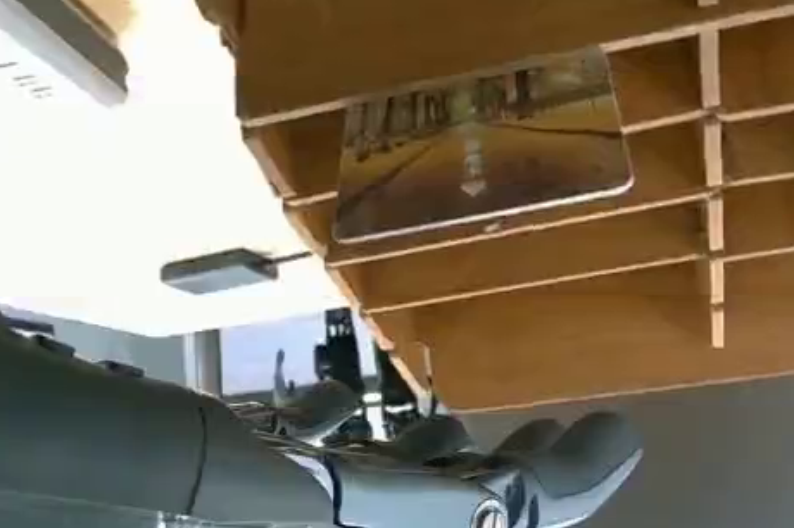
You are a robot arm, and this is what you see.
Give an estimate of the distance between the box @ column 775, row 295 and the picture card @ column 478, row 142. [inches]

~6 inches

